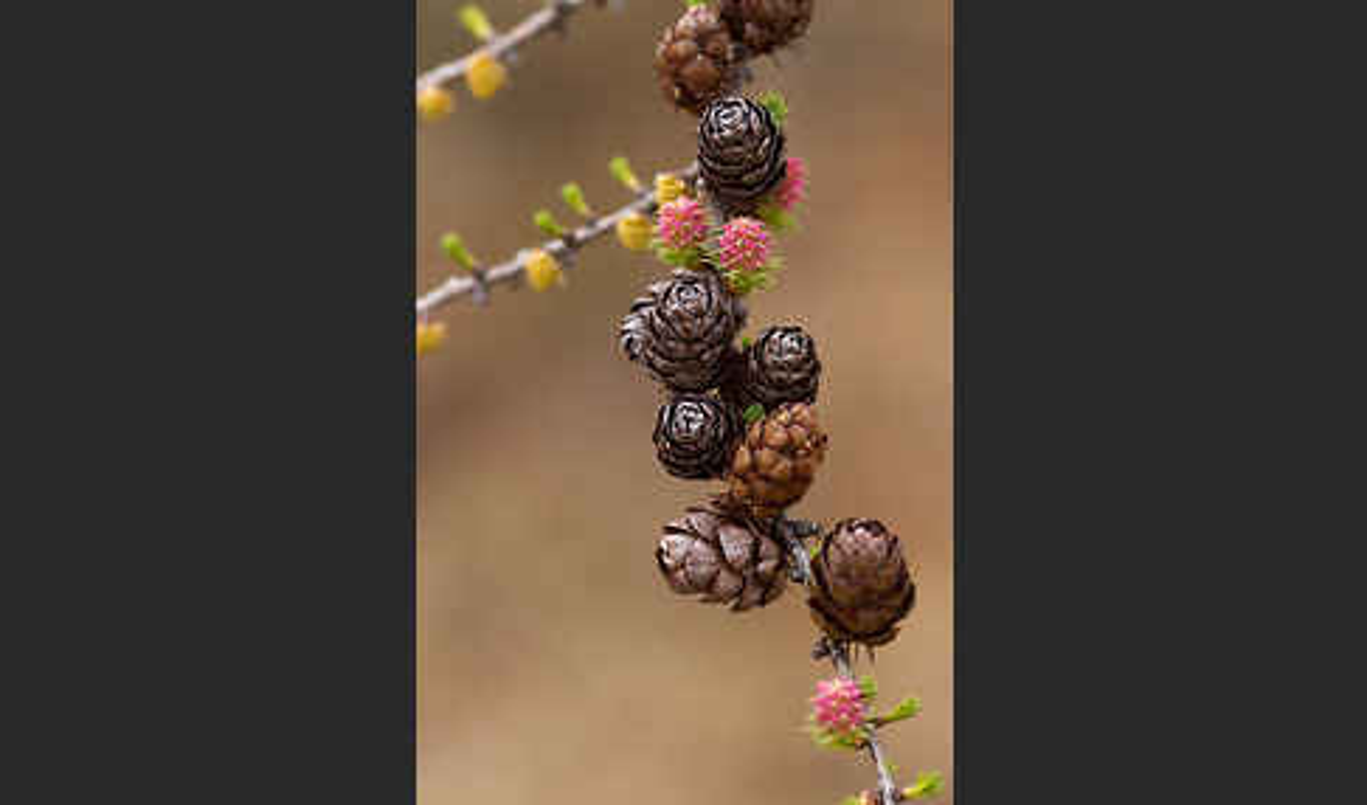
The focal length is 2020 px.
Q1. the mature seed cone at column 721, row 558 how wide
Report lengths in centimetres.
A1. Roughly 1.5 centimetres.

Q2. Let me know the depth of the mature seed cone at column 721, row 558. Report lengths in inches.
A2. Approximately 13.0 inches.

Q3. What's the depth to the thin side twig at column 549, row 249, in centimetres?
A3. I'd say 36.7 centimetres.

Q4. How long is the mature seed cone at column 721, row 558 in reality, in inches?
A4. About 0.8 inches.

